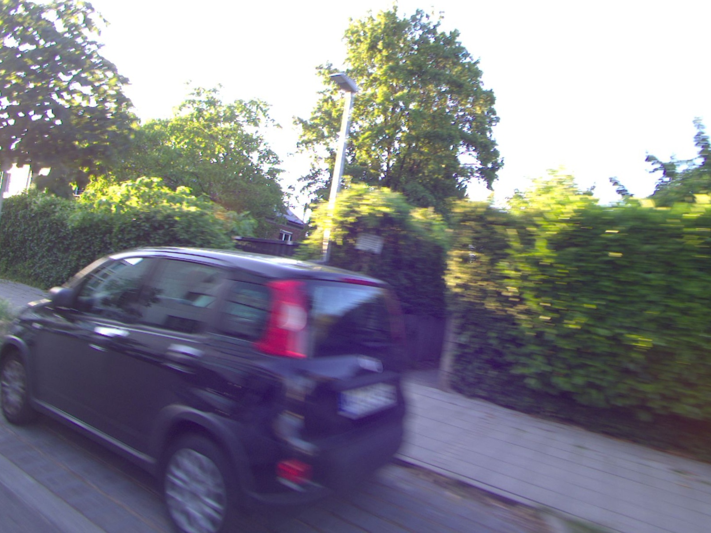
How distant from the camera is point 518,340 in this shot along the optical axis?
5.53 meters

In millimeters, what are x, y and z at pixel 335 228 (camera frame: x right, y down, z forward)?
(-331, -611, 7309)

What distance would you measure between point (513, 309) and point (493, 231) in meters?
1.04

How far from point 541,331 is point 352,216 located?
3401 millimetres

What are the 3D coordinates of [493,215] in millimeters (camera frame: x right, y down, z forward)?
(1877, -669, 5918)

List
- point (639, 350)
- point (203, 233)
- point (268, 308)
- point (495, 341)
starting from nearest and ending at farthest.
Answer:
point (268, 308)
point (639, 350)
point (495, 341)
point (203, 233)

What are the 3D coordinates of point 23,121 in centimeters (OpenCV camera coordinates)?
(-446, -188, 611)

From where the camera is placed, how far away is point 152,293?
2850mm

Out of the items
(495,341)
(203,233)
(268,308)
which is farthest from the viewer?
(203,233)

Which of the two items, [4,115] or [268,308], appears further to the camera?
[4,115]

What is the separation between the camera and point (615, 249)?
16.1 feet

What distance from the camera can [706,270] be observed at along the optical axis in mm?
4461

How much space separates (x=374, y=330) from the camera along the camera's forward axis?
2.83 meters

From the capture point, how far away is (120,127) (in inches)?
235

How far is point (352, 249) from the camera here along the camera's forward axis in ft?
25.1

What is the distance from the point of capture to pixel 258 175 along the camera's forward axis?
19.5 metres

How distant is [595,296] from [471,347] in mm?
1750

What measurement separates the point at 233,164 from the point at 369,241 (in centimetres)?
1223

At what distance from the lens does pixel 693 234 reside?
4532 mm

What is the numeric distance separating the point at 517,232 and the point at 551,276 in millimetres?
724

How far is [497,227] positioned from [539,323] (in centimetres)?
138

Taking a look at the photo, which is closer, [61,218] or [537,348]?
[537,348]

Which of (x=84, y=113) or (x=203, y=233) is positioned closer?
(x=84, y=113)
